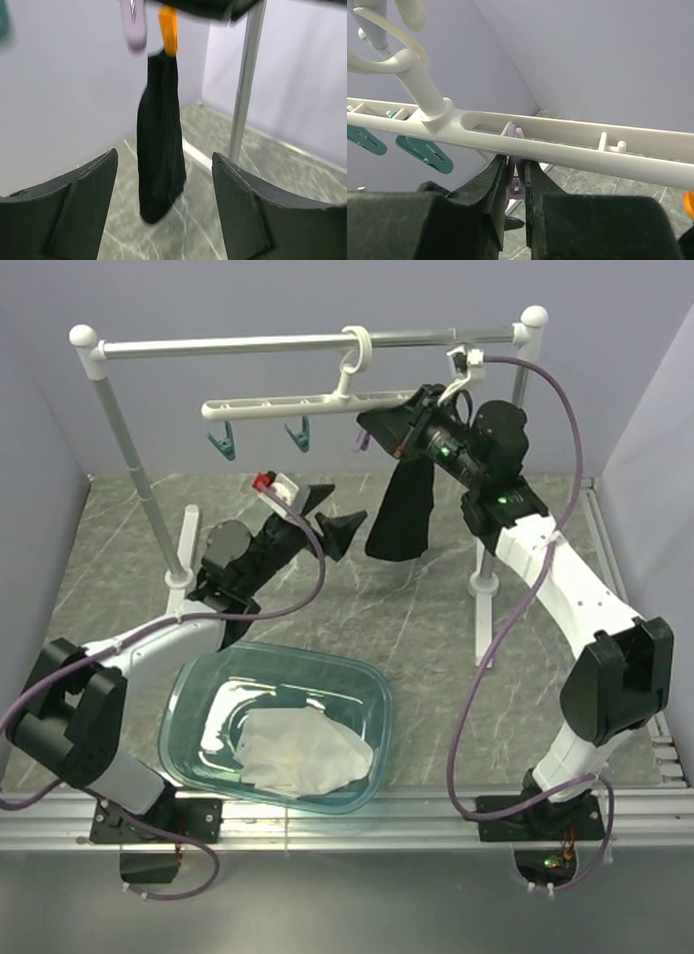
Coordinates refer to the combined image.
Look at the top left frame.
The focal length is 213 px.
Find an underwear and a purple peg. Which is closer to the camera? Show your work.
Underwear: pixel (160, 152), depth ≈ 30.8 cm
Purple peg: pixel (135, 24), depth ≈ 13.6 cm
Depths: 13.6 < 30.8
Answer: purple peg
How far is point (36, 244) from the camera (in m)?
0.066
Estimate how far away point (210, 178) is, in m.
0.533
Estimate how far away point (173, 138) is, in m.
0.317
